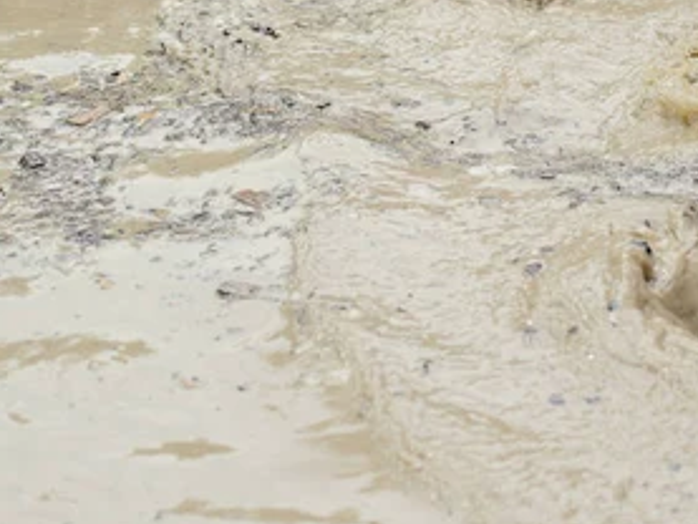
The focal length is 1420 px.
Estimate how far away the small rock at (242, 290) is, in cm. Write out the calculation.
Edge pixels: (215, 289), (262, 291)
True span ≈ 11.4 cm
Apparent span = √((262 - 215)² + (291 - 289)²) = 47 px
Depth = focal length × true span / apparent span = 1420 × 11.4 / 47 = 344.4 cm
